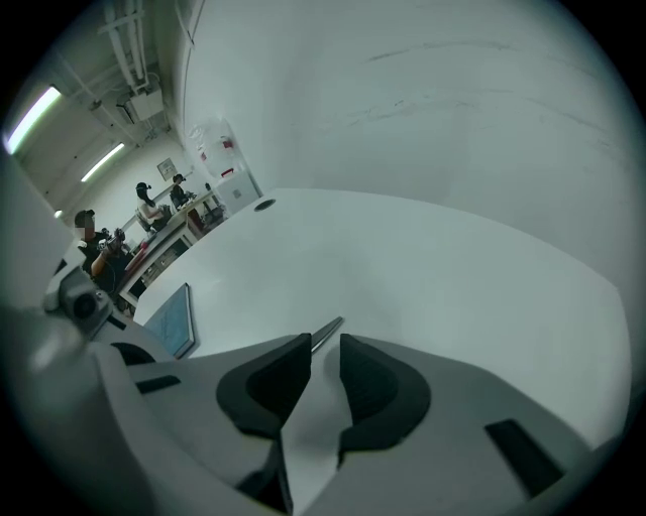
Find the real distance, not the image one, between the spot at 442,337 and the spot at 248,146. (Unit: cm) Leave out the unit.
126.9

Is it the case that the spot at 342,217 lies farther from the camera than the spot at 208,320?
Yes

What's the range from the camera to the spot at 432,276 in cm? Leave out the unit.
13.1

What's the z-distance of the spot at 371,175 from the camera in cm? Leave out the unit.
45.4

Quick one: depth of the spot at 439,224 in cm? Leave out the unit.
17.6

What's the z-distance of the spot at 442,337 from the camera in cm? Leave out the unit.
9.3

Estimate depth: the spot at 248,146. (Unit: cm) Leave out the unit.
83.9

How much is the distance from the spot at 439,224 to the spot at 208,320 in cm? Leave out the unit.
33.4

